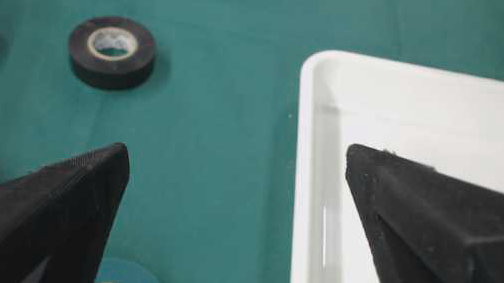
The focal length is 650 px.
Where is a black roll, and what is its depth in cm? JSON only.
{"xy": [122, 70], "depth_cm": 47.5}
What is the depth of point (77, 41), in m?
0.487
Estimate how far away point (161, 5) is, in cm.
56.1
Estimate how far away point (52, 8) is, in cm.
53.4
